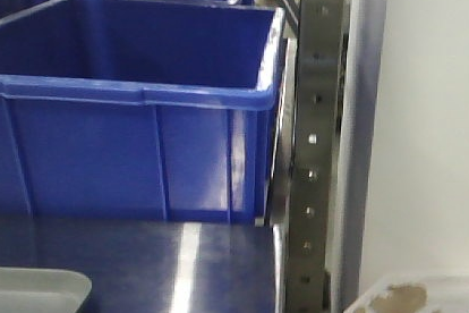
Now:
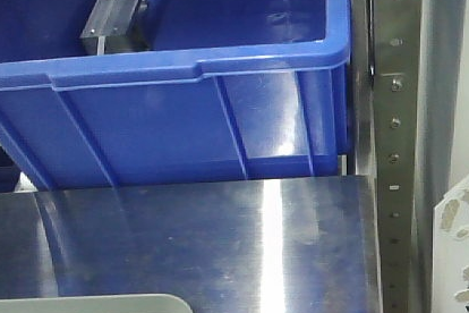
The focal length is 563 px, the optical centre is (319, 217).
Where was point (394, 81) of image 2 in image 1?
[310, 173]
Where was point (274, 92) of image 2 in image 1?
[204, 133]
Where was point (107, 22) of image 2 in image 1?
hidden
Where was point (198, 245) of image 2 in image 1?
[107, 256]
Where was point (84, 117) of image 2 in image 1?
[22, 134]
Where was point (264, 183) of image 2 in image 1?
[182, 222]
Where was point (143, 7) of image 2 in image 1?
hidden
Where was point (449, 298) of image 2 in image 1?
out of view
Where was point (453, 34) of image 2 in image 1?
[364, 154]
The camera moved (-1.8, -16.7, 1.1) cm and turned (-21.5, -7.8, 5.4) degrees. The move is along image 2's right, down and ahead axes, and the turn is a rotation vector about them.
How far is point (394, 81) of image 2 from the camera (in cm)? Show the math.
Same point in image 1: (310, 173)
Lens distortion: small
Without the rotation = (310, 173) rotated by (21.5, 7.8, -5.4) degrees = (376, -61)
Disparity in y = -61 − 81 = -142 px
Pixels from centre = -61 − 217 = -278 px
Depth = (focal length × move down − pixels from centre × move ahead) ÷ disparity = (563 × (-16.7) − (-278) × 1.1) ÷ (-142) = (-9402.1 − (-305.8)) ÷ (-142) = -9096.3 ÷ (-142) = 64.1 cm
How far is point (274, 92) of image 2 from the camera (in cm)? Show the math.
Same point in image 1: (204, 133)
Lens distortion: small
Without the rotation = (204, 133) rotated by (21.5, 7.8, -5.4) degrees = (254, -94)
Disparity in y = -94 − 92 = -186 px
Pixels from centre = -94 − 217 = -311 px
Depth = (focal length × move down − pixels from centre × move ahead) ÷ disparity = (563 × (-16.7) − (-311) × 1.1) ÷ (-186) = (-9402.1 − (-342.1)) ÷ (-186) = -9060 ÷ (-186) = 48.7 cm
